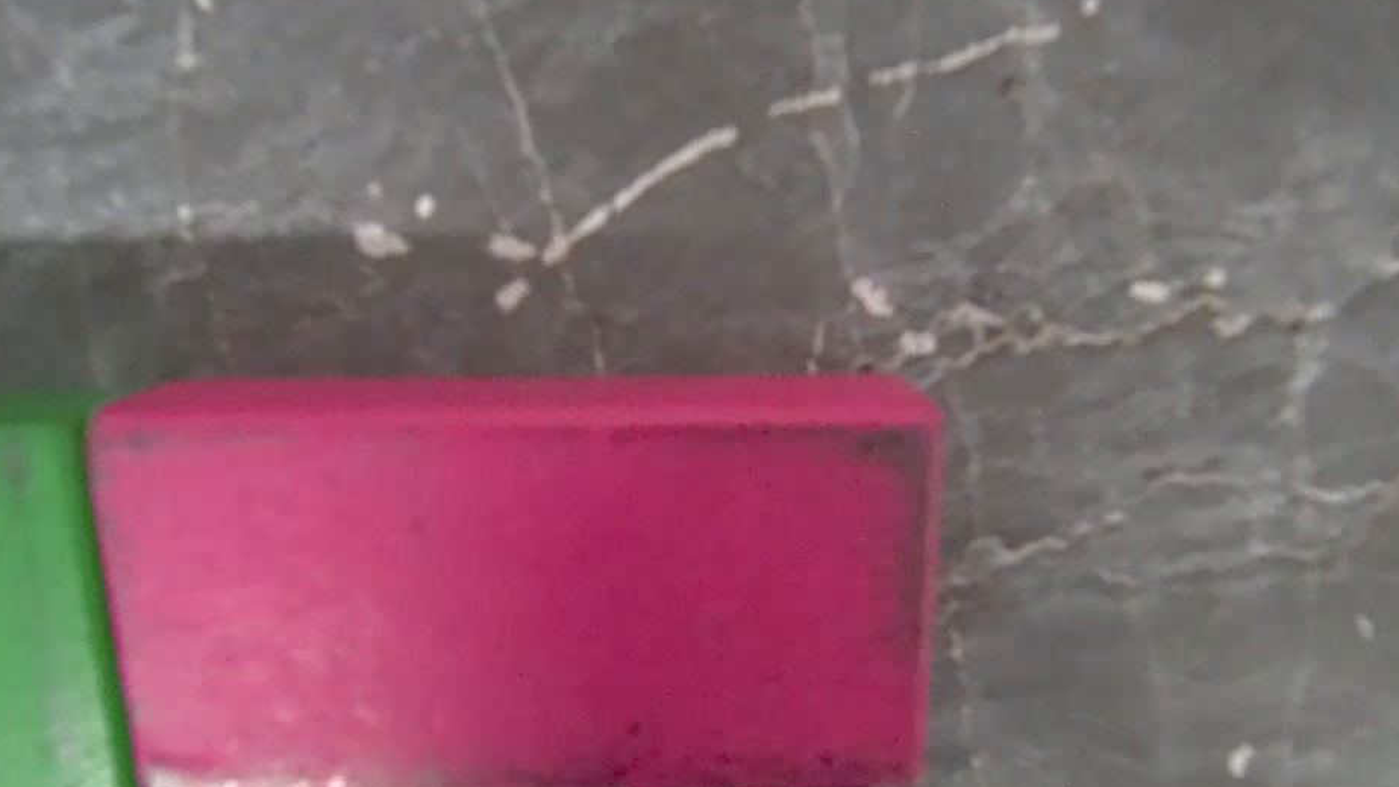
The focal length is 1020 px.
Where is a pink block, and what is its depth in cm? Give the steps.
Position in the image: (566, 583)
Endpoints: (109, 592), (934, 579)
Span in the image = sqrt((934 - 109)^2 + (592 - 579)^2) = 825 px
True span ≈ 5.9 cm
Depth = focal length * true span / span in the image = 1020 * 5.9 / 825 = 7.3 cm
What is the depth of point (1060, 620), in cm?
9.3
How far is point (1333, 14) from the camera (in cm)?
8.0
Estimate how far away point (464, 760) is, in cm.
7.7
